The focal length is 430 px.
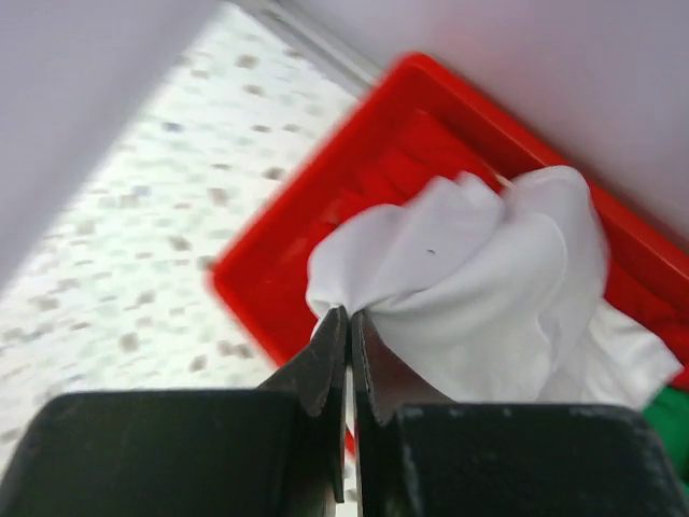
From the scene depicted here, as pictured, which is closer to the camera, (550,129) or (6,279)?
(550,129)

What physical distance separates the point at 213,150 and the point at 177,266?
0.478 ft

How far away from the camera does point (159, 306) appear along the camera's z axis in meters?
0.504

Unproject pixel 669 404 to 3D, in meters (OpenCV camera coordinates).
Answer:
(0.249, 0.110, 0.330)

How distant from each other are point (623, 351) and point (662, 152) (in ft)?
0.514

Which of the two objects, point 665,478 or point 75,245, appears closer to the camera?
point 665,478

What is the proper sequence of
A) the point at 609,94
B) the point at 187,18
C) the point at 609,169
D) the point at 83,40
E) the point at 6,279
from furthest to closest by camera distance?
the point at 6,279, the point at 187,18, the point at 83,40, the point at 609,169, the point at 609,94

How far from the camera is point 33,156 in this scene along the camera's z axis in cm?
50.4

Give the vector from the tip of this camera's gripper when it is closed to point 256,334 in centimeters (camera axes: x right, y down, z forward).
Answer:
(-8.6, 4.5, 23.4)

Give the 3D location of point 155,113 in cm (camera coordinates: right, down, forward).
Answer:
(-25.1, -19.2, 53.3)

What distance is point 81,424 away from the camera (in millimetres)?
32

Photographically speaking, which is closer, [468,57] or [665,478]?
[665,478]

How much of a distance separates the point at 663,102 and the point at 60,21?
21.18 inches

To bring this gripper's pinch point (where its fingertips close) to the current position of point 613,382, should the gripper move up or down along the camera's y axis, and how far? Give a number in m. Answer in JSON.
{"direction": "down", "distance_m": 0.075}

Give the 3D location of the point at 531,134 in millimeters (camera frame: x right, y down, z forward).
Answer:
(152, -112, 358)

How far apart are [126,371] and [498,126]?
48.9 cm

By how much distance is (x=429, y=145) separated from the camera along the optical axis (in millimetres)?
416

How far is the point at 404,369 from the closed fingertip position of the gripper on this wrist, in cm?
6.2

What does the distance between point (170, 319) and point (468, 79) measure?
410mm

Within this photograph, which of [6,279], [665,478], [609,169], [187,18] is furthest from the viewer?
[6,279]

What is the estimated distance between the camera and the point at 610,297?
0.367m

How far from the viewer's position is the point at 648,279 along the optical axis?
1.125 feet

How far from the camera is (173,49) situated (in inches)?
21.05

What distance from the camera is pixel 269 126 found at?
1.605ft

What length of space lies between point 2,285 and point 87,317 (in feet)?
0.503

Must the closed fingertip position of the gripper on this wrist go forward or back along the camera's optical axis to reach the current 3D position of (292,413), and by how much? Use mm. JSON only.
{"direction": "back", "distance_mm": 112}

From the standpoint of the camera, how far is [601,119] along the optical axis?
0.909 feet
